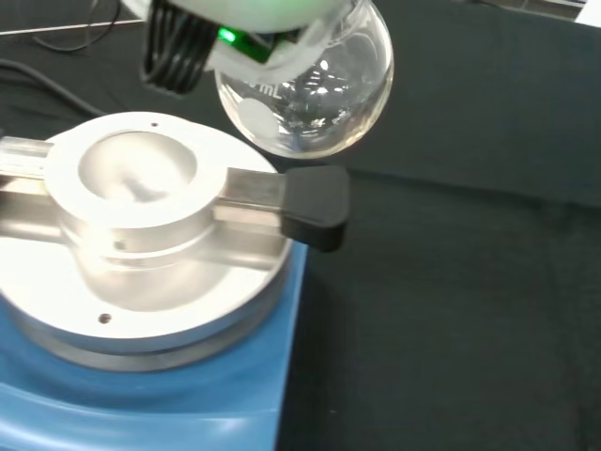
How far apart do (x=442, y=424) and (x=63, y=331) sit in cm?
20.4

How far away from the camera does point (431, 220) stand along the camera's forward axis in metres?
0.425

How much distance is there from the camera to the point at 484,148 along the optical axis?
19.42 inches

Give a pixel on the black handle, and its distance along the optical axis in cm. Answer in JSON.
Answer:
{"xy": [315, 208], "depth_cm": 25.7}

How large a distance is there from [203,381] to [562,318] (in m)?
0.247

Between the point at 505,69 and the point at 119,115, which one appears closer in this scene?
the point at 119,115

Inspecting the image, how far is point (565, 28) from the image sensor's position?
2.195 ft

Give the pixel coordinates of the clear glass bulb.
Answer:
(305, 89)

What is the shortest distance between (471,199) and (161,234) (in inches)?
10.99

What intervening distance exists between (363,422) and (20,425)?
0.169m

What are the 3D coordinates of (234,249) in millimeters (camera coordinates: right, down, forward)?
(-32, 11, 266)

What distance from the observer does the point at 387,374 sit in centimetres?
33.4

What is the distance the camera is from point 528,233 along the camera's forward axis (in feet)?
1.408

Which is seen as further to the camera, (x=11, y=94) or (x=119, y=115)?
(x=11, y=94)

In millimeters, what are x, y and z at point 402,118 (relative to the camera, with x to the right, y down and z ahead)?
(88, -95, 508)

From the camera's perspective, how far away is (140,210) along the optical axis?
0.242m

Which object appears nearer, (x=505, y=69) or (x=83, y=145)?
(x=83, y=145)

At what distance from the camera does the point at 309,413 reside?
31.1 centimetres

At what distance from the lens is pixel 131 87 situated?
49.0cm
